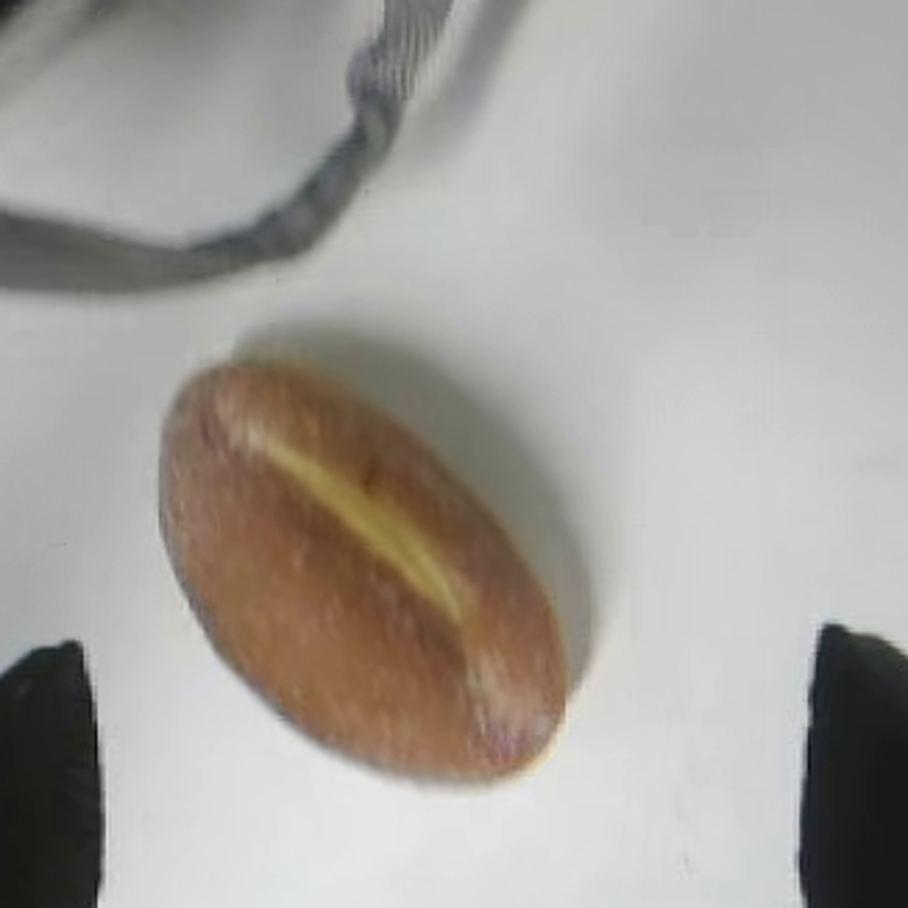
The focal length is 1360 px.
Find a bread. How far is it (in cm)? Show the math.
Location: (357, 586)
Edge pixels: (176, 405), (531, 759)
Size in the image = sqrt((531 - 176)^2 + (759 - 405)^2) = 501 px
True size ≈ 10.9 cm
Depth = focal length * true size / size in the image = 1360 * 10.9 / 501 = 29.6 cm
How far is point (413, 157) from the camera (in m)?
0.32
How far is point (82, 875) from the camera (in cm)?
11.4
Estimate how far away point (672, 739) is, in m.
0.33
